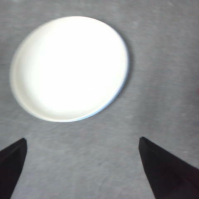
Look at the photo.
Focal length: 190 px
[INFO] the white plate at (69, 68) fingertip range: 0.252 meters.
